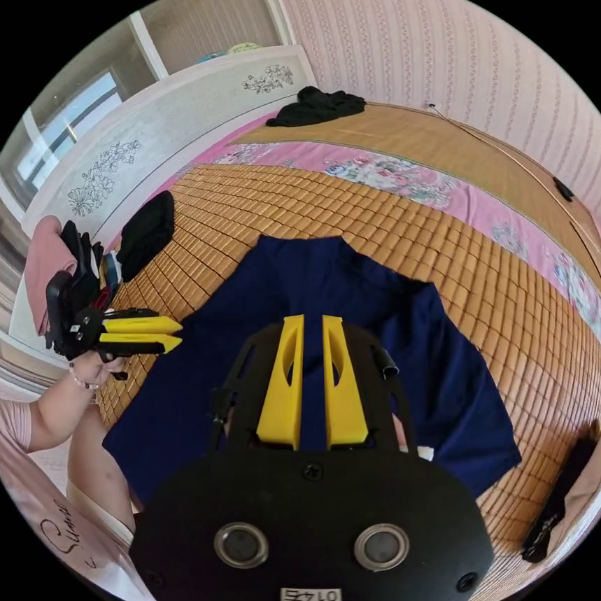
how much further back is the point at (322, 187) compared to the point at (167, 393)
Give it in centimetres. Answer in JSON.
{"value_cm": 15.0}
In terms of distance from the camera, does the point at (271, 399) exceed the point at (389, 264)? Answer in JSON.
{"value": false}
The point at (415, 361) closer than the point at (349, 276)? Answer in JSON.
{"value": true}
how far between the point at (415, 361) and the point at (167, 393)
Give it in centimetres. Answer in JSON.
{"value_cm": 37.0}
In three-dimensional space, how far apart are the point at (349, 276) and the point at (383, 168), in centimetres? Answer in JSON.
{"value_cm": 35.6}
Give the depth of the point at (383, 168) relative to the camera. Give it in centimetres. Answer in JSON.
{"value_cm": 40.9}
